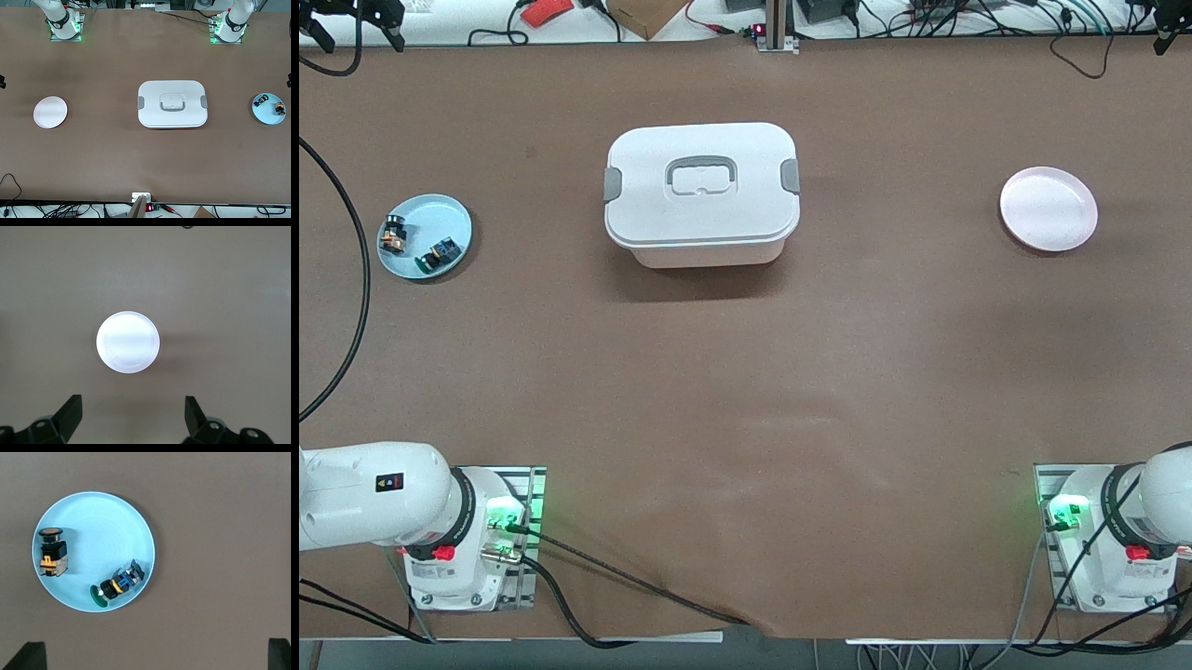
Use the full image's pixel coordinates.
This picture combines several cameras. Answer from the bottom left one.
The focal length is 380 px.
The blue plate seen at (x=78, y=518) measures 0.185 m across.
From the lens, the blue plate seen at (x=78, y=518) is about 0.571 m away.
